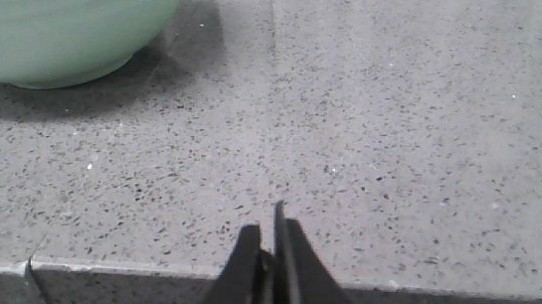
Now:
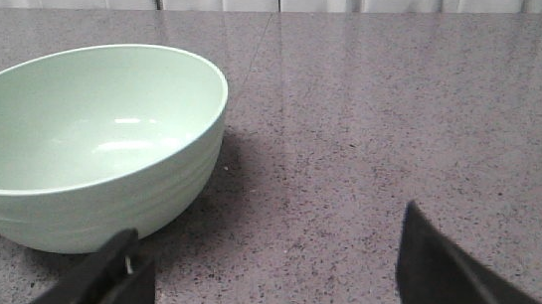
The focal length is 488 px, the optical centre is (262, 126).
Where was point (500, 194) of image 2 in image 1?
[521, 28]
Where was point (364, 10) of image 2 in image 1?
out of view
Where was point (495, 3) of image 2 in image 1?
out of view
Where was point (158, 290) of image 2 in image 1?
[116, 121]
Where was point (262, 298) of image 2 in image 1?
[240, 122]
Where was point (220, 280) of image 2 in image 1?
[190, 110]
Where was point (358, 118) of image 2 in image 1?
out of view
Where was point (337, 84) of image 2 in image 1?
out of view
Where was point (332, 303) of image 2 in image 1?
[325, 122]
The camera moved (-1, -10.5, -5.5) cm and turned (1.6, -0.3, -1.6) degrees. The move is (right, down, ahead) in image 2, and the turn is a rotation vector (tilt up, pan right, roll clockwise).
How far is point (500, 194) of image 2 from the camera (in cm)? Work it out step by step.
Match in image 1: (521, 28)
Lens distortion: small
Corrected for the turn = (521, 28) rotated by (-1.6, 0.3, 1.6) degrees = (525, 49)
Parallax in y = 49 - 194 = -145 px
Pixels from centre = 49 - 126 = -77 px
Depth = (focal length · move down - pixels from centre · move ahead) / parallax = (488 · (-10.5) - (-77) · (-5.5)) / (-145) = (-5124 - 423.5) / (-145) = -5547.5 / (-145) = 38.3 cm
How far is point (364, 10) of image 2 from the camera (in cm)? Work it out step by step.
Match in image 1: out of view, so can't triangulate
Estimated depth ≈ 74.3 cm
